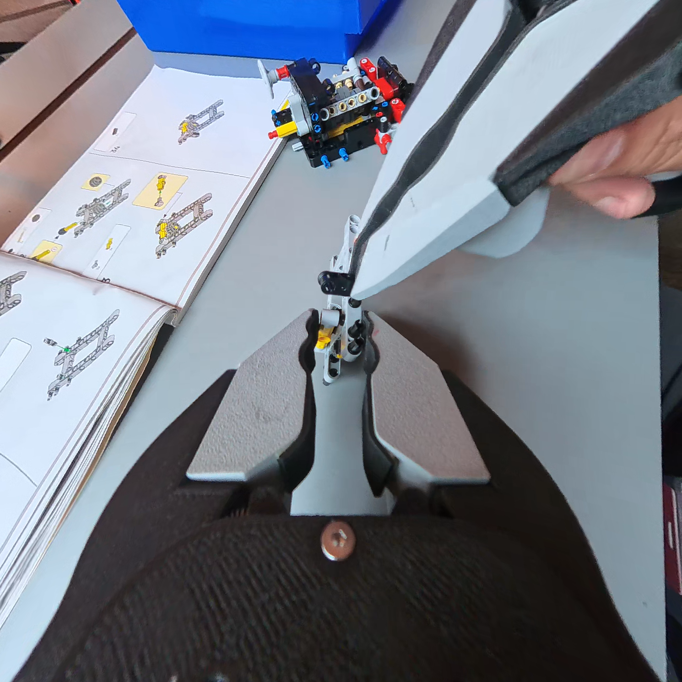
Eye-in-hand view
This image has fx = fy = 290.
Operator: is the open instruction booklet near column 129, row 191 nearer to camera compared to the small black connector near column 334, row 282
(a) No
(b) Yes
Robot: a
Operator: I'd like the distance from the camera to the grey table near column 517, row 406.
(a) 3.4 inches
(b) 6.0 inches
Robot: b
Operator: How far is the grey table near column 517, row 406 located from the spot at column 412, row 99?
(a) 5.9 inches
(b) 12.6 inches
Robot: a
